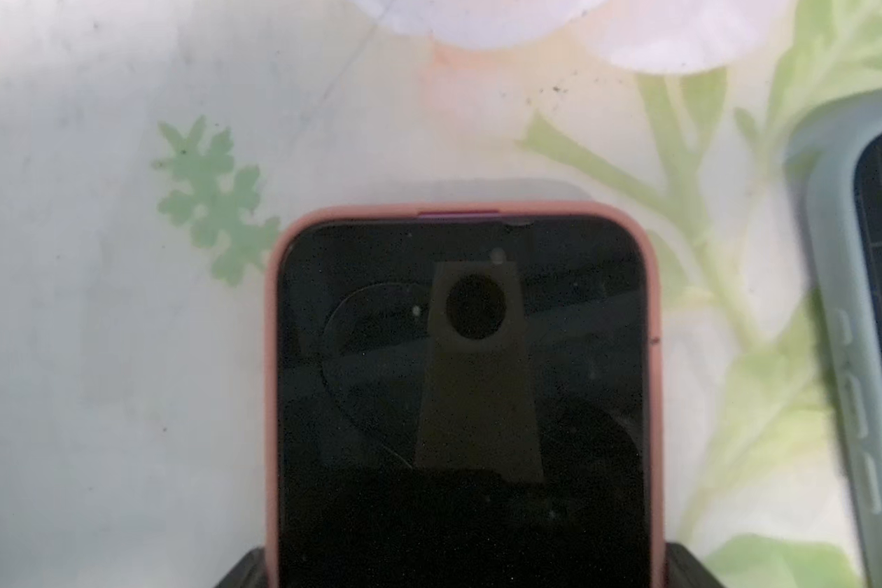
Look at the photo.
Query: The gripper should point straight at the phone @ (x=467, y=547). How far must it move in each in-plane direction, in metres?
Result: right: 0.001 m / up: 0.010 m
